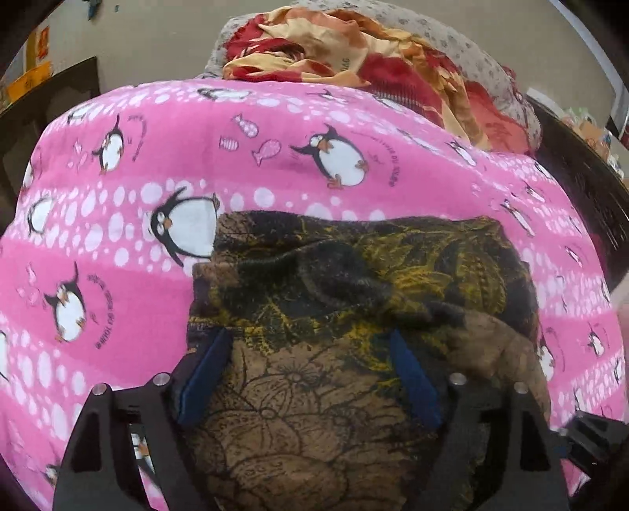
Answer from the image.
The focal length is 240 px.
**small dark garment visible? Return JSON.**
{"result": true}

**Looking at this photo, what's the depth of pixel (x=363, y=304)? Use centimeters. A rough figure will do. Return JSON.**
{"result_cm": 11}

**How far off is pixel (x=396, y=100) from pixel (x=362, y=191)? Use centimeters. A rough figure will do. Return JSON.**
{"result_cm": 52}

